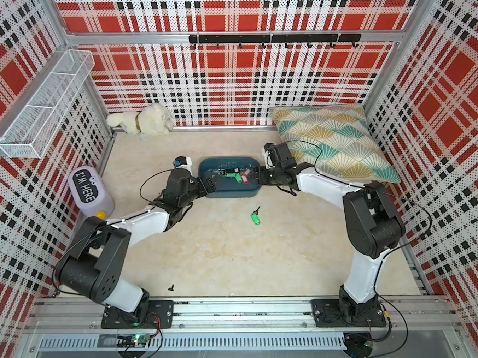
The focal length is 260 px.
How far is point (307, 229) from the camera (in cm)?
92.6
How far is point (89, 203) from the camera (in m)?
0.873
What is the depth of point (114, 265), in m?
0.451
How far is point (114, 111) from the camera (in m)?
1.214
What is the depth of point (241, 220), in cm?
94.5
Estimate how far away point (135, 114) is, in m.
1.171
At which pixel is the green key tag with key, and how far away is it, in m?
(254, 215), 0.954 m
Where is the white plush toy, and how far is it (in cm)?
(153, 119), 114.1 cm
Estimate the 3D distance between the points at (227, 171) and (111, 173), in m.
0.491
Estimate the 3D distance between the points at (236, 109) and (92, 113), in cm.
64.8
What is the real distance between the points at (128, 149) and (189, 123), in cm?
31.8
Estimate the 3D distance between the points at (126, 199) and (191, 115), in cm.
49.7
